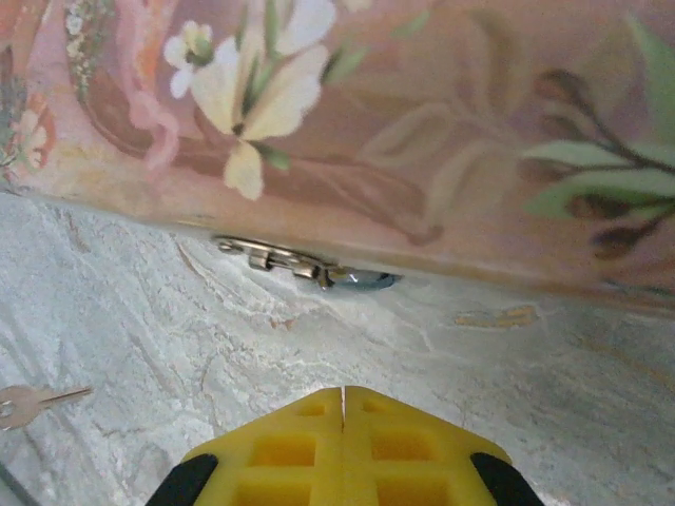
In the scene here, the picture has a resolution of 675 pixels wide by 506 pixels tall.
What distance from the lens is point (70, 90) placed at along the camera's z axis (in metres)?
0.087

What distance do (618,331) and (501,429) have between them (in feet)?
0.142

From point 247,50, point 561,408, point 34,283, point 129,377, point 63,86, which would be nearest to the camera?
point 247,50

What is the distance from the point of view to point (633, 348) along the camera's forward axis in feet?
0.350

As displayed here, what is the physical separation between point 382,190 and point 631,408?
0.102 metres

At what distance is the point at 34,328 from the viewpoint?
265 mm

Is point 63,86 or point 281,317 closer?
point 63,86

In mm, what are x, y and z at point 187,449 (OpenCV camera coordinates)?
(-71, 91, 190)

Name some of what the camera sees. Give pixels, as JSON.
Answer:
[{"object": "padlock", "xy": [363, 279]}, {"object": "key blade", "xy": [63, 396]}]

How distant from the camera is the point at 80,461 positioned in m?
0.234

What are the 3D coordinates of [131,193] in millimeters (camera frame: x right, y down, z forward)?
(-39, -11, 76)

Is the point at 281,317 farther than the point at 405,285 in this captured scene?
Yes

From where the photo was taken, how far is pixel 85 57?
0.084 meters

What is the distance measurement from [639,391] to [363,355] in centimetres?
8.0

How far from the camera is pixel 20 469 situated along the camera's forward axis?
26.8 centimetres

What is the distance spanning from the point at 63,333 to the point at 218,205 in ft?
0.787

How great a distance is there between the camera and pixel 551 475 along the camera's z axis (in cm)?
11.6

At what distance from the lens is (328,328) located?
153 mm
